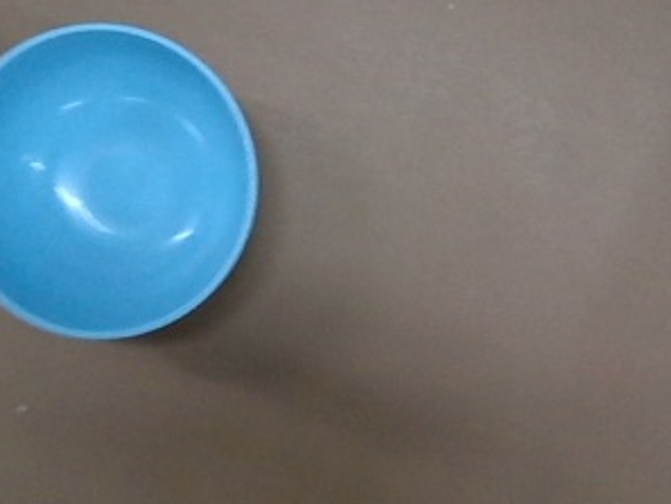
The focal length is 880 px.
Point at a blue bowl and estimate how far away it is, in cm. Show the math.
Location: (98, 159)
Endpoints: (99, 25), (99, 337)
Apparent size = 337 - 25 = 312 px
Real size ≈ 13.6 cm
Distance from the camera = focal length × real size / apparent size = 880 × 13.6 / 312 = 38.4 cm
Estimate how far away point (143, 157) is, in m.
0.413
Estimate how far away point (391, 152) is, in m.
0.427
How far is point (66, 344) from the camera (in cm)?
42.9
